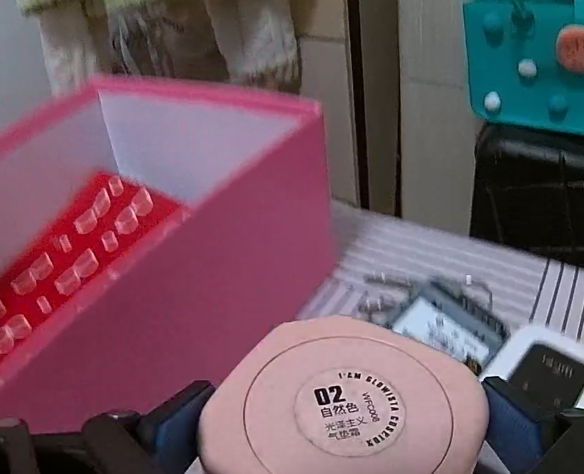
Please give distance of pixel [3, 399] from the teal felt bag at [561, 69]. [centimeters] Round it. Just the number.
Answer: 76
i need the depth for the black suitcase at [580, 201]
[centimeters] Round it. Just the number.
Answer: 69
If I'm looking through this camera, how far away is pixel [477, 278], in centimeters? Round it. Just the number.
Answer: 31
